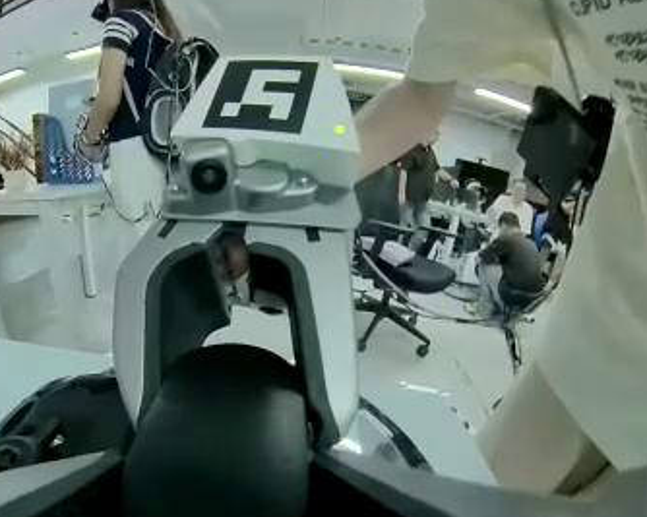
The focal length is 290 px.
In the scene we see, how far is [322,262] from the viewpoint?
5.31 inches

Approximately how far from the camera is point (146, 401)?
3.33 inches

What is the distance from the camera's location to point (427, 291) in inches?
60.46

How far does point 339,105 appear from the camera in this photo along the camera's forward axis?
14.4 centimetres

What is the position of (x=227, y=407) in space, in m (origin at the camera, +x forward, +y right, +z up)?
(0.091, -0.031, -0.053)

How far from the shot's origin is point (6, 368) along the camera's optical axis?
0.480 feet

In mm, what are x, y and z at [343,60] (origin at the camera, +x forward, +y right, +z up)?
(4264, 463, 2930)

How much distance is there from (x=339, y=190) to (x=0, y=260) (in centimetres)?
156.3

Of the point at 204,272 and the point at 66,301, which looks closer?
the point at 204,272

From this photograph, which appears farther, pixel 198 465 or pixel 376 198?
pixel 376 198

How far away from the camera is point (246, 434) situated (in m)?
0.086

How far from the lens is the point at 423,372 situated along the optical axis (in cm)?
152.3

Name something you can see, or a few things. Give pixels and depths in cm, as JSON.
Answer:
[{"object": "knob", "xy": [217, 465], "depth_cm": 7.3}]

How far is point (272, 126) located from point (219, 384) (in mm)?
118

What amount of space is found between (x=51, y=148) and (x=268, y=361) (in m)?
1.450

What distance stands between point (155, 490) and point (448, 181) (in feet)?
13.054

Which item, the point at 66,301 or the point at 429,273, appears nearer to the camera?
the point at 66,301

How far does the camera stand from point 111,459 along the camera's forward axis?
0.214ft
